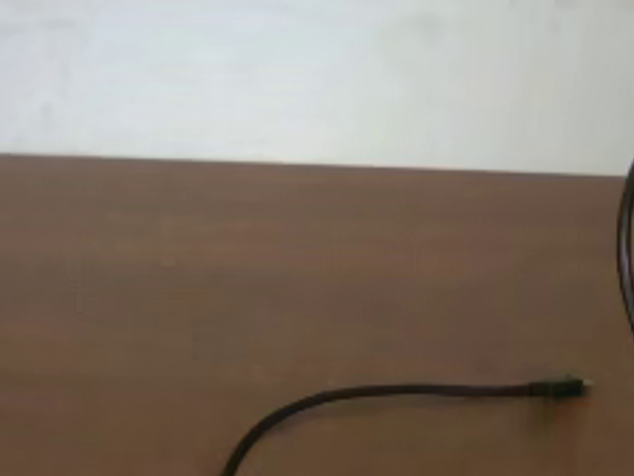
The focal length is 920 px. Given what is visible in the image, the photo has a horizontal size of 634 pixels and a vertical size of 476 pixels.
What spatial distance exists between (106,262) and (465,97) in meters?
0.251

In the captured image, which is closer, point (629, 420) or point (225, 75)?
point (629, 420)

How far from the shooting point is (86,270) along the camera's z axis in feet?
1.783

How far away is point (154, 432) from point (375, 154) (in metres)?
0.297

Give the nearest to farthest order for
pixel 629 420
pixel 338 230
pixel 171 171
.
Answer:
pixel 629 420, pixel 338 230, pixel 171 171

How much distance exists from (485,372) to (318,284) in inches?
4.80

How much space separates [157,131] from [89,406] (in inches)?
11.25

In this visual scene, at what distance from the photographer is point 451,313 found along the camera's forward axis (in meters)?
0.475

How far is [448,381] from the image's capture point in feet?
1.389

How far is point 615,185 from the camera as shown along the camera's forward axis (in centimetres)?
60.1

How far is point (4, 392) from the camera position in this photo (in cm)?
44.3

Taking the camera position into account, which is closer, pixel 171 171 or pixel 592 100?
pixel 592 100

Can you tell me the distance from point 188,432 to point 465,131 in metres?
0.310

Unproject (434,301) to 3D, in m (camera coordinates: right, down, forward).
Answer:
(0.064, 0.034, 0.488)

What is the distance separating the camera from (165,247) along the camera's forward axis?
562 millimetres

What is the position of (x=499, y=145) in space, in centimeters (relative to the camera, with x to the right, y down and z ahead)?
(12.6, -6.3, 62.1)

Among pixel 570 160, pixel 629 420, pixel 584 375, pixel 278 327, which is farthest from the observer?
pixel 570 160

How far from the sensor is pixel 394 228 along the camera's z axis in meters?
0.567

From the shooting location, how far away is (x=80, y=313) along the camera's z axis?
19.73 inches

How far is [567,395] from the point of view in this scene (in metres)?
0.404

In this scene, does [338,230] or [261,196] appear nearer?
[338,230]

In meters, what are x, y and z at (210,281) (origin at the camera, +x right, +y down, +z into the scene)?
(-0.057, 0.025, 0.523)

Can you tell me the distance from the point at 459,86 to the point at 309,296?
195 mm
